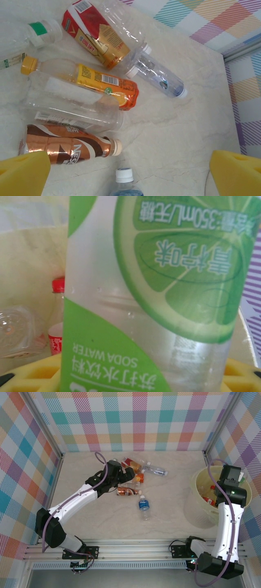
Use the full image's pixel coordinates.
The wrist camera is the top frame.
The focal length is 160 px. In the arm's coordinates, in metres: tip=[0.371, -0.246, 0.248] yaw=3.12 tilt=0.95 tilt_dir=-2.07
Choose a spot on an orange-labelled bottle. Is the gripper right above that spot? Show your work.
Orange-labelled bottle: at (93, 81)
Spot straight below the gripper: (64, 158)
Error right in the picture ≈ 0.031 m
Error up in the picture ≈ 0.125 m
Picture right, in the arm's axes = (cos(yaw), sin(yaw)) = (cos(3.12), sin(3.12)) = (-1.000, 0.022)
Picture up, in the arm's axes = (-sin(yaw), cos(yaw)) = (-0.022, -1.000)
Move = error right × picture right + error up × picture up = 0.031 × (-1.000, 0.022) + 0.125 × (-0.022, -1.000) = (-0.034, -0.124) m
New position = tip + move = (0.371, -0.246) + (-0.034, -0.124) = (0.337, -0.370) m
Length of the move = √((-0.034)² + (-0.124)²) = 0.129 m
Lined up (within 0.02 m)? 0.129 ≥ 0.02, so no
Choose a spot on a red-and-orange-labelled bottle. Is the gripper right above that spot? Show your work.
Red-and-orange-labelled bottle: at (96, 34)
Spot straight below the gripper: (64, 158)
Error right in the picture ≈ 0.027 m
Error up in the picture ≈ 0.223 m
Picture right, in the arm's axes = (cos(yaw), sin(yaw)) = (cos(3.12), sin(3.12)) = (-1.000, 0.022)
Picture up, in the arm's axes = (-sin(yaw), cos(yaw)) = (-0.022, -1.000)
Move = error right × picture right + error up × picture up = 0.027 × (-1.000, 0.022) + 0.223 × (-0.022, -1.000) = (-0.032, -0.222) m
New position = tip + move = (0.371, -0.246) + (-0.032, -0.222) = (0.339, -0.468) m
Length of the move = √((-0.032)² + (-0.222)²) = 0.224 m
Lined up (within 0.02 m)? 0.224 ≥ 0.02, so no
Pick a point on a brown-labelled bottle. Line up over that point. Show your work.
Brown-labelled bottle: at (65, 149)
Spot straight below the gripper: (64, 158)
Error right in the picture ≈ 0.000 m
Error up in the picture ≈ 0.013 m
Picture right, in the arm's axes = (cos(yaw), sin(yaw)) = (cos(3.12), sin(3.12)) = (-1.000, 0.022)
Picture up, in the arm's axes = (-sin(yaw), cos(yaw)) = (-0.022, -1.000)
Move = error right × picture right + error up × picture up = 0.000 × (-1.000, 0.022) + 0.013 × (-0.022, -1.000) = (0.000, -0.013) m
New position = tip + move = (0.371, -0.246) + (0.000, -0.013) = (0.371, -0.259) m
Length of the move = √(0.000² + (-0.013)²) = 0.013 m
Lined up to begin with (within 0.02 m)? 0.013 < 0.02, so yes
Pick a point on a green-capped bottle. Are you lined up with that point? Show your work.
Green-capped bottle: at (29, 36)
Spot straight below the gripper: (64, 158)
Error right in the picture ≈ -0.077 m
Error up in the picture ≈ 0.181 m
Picture right, in the arm's axes = (cos(yaw), sin(yaw)) = (cos(3.12), sin(3.12)) = (-1.000, 0.022)
Picture up, in the arm's axes = (-sin(yaw), cos(yaw)) = (-0.022, -1.000)
Move = error right × picture right + error up × picture up = -0.077 × (-1.000, 0.022) + 0.181 × (-0.022, -1.000) = (0.073, -0.183) m
New position = tip + move = (0.371, -0.246) + (0.073, -0.183) = (0.444, -0.429) m
Length of the move = √(0.073² + (-0.183)²) = 0.197 m
Lined up (within 0.02 m)? 0.197 ≥ 0.02, so no
